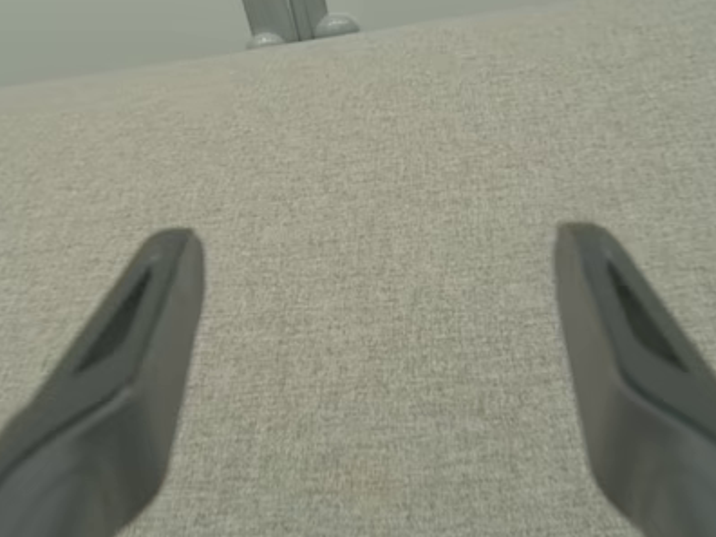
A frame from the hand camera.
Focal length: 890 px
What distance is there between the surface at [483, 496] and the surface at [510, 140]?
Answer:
14.7 cm
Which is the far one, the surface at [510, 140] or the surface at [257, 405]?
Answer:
the surface at [510, 140]
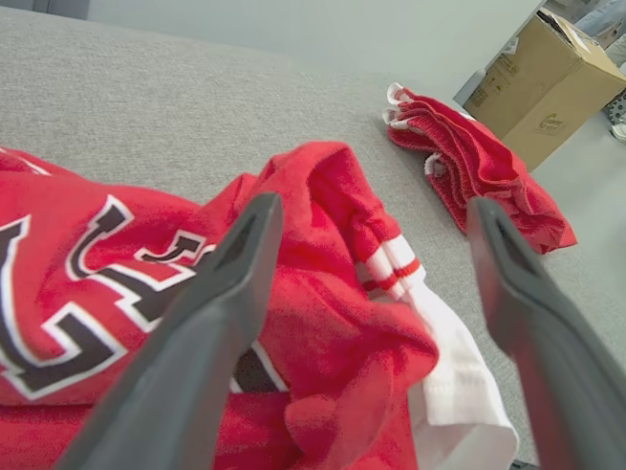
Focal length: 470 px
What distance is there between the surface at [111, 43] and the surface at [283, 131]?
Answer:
11.5 cm
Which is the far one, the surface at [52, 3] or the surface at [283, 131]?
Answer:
the surface at [52, 3]
